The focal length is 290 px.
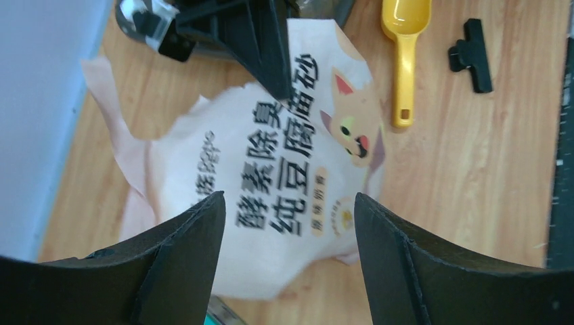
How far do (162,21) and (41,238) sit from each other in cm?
44.3

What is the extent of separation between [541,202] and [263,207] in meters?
0.331

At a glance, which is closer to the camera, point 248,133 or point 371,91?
point 248,133

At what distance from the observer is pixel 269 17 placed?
0.232 m

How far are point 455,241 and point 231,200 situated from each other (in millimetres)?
282

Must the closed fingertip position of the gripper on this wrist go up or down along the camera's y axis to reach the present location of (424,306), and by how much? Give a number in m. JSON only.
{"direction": "down", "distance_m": 0.018}

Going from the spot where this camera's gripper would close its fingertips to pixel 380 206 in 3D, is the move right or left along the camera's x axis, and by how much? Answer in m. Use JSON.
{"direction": "right", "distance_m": 0.039}

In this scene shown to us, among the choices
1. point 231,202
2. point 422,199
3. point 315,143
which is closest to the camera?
point 231,202

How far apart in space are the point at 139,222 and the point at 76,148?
0.186 metres

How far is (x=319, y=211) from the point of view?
235 millimetres

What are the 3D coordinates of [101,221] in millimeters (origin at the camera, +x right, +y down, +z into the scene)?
(-303, 90, 461)

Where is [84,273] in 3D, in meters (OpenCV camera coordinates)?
(-0.034, 0.018, 0.047)

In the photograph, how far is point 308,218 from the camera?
0.230 metres

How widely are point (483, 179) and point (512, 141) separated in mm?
57

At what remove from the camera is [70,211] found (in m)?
0.478

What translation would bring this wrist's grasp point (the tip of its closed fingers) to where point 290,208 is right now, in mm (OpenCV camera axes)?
(0, 16, 76)

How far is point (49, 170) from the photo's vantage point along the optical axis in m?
0.505

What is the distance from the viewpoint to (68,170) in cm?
49.2

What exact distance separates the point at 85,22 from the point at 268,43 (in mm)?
485

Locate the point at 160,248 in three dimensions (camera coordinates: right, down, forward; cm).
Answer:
(-3.6, 2.2, 7.8)

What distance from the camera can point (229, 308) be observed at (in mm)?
392

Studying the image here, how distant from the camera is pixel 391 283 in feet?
0.315

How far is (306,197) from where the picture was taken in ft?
0.759

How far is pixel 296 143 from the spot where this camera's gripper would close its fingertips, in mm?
91

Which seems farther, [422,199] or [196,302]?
[422,199]

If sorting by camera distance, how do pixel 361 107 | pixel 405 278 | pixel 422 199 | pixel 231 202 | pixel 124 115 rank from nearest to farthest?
pixel 405 278, pixel 231 202, pixel 361 107, pixel 422 199, pixel 124 115
